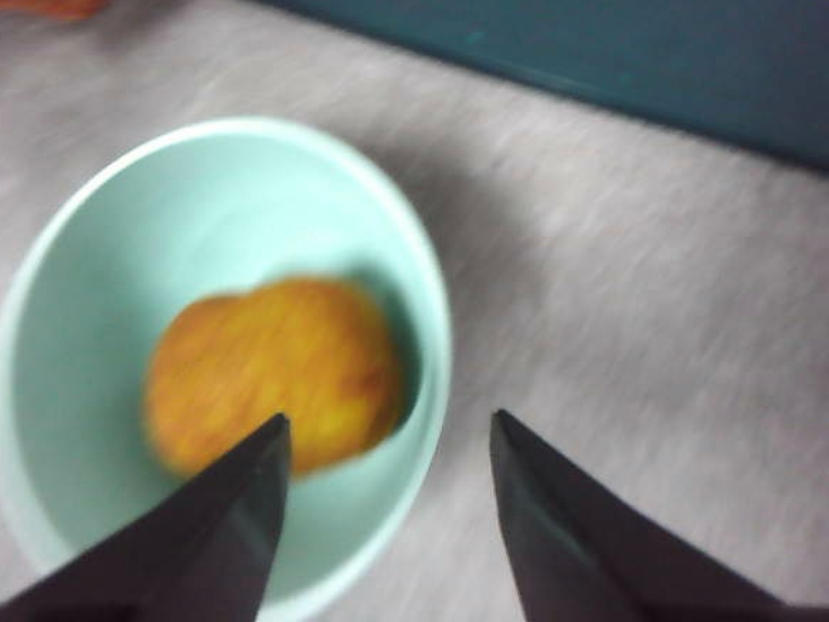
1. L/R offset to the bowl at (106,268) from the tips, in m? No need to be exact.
left by 0.08
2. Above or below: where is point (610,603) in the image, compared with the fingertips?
below
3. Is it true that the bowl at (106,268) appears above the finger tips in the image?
yes
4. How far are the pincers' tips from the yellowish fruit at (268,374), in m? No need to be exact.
0.05
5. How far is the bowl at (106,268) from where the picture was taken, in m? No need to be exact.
0.19
